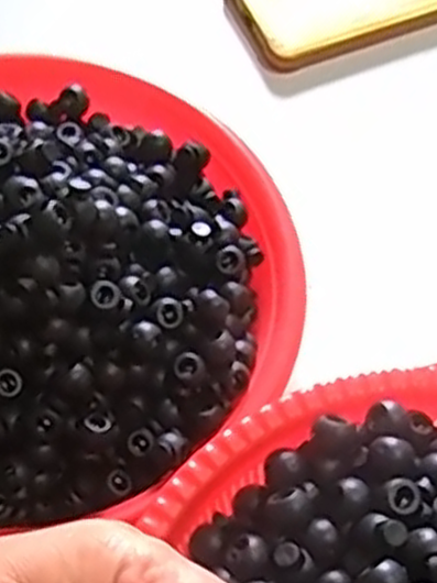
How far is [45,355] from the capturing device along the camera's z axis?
0.339m

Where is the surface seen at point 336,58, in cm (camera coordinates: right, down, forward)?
(6.4, -12.4, 49.5)

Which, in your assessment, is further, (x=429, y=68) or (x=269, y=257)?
(x=429, y=68)

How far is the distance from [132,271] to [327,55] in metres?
0.202

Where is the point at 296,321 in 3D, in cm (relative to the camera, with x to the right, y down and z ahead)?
(3.5, 1.4, 37.8)

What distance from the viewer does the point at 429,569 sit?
0.831 ft

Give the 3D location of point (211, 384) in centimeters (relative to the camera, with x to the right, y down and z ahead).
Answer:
(-0.3, 4.1, 36.4)

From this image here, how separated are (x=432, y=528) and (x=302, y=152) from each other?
0.258m

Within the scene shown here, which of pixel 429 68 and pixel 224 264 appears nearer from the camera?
pixel 224 264

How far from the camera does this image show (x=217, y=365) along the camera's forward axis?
1.191 feet

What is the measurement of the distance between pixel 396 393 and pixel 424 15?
11.25 inches

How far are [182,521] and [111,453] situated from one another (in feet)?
0.244

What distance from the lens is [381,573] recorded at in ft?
0.828

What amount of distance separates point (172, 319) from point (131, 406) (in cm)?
4.1

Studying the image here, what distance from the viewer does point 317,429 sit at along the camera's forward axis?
29.1 cm

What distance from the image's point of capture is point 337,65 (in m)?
0.494

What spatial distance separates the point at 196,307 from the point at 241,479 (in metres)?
0.095

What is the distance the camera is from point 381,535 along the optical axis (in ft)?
0.868

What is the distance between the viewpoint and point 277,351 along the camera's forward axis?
37.2 cm

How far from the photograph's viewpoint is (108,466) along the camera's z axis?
0.348 metres
